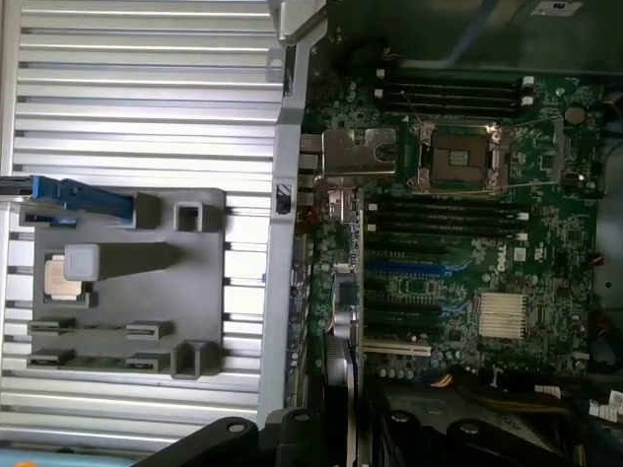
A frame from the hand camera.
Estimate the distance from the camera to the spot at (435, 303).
Around 15.5 inches.
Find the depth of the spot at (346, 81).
Around 15.9 inches.
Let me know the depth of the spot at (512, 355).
Around 15.3 inches.
